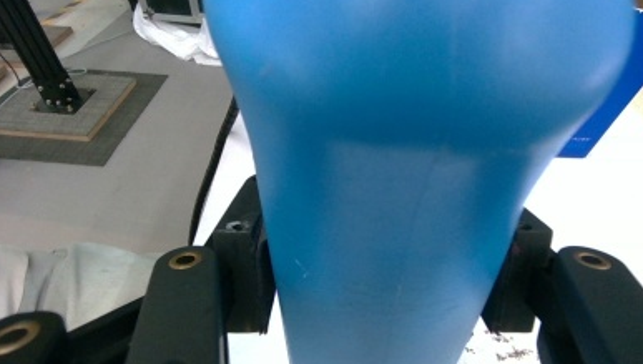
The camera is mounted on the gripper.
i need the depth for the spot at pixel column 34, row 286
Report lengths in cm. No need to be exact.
39
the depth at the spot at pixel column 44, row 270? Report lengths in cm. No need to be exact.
40
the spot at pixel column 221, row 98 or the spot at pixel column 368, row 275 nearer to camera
spot at pixel column 368, row 275
